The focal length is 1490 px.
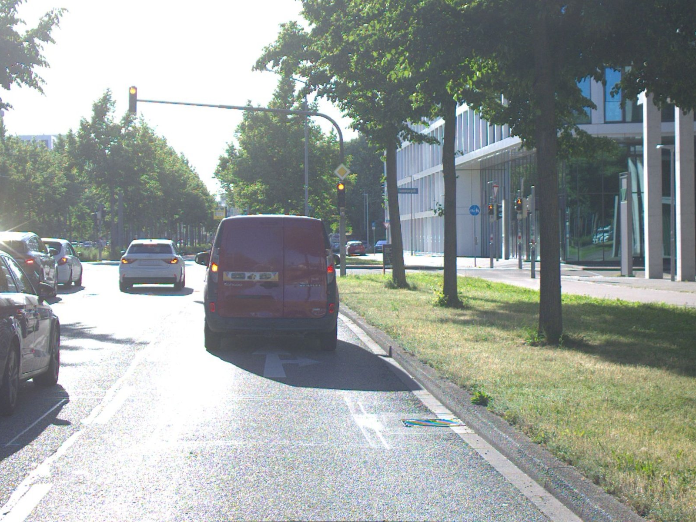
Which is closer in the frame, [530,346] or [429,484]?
[429,484]

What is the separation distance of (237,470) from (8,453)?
165 cm

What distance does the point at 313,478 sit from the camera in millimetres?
9013

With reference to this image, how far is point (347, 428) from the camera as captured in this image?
37.6 ft

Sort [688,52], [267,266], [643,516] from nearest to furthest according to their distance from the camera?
[643,516] → [688,52] → [267,266]

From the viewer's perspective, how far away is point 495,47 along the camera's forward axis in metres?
18.9

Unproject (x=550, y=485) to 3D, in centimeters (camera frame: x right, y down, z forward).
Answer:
(121, 134, 895)

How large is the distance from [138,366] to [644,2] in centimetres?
723

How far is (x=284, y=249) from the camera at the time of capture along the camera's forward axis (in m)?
18.8

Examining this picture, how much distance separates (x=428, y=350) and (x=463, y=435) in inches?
230

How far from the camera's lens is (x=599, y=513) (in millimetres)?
7747

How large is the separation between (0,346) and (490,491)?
447 centimetres

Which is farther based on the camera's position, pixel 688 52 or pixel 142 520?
pixel 688 52

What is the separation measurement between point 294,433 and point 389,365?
594cm

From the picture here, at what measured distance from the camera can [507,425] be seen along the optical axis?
11.0 meters

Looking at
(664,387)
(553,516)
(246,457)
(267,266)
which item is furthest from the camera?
(267,266)

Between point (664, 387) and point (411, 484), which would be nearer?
point (411, 484)

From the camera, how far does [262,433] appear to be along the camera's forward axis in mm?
11012

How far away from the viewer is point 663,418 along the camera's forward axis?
11.2 meters

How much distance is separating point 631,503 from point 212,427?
4425 mm

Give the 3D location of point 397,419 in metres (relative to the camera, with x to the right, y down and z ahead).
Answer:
(0.41, 1.30, 12.31)

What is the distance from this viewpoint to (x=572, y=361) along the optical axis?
51.2 ft

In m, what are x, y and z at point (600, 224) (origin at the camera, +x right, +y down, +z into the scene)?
(13.47, -1.93, 79.68)
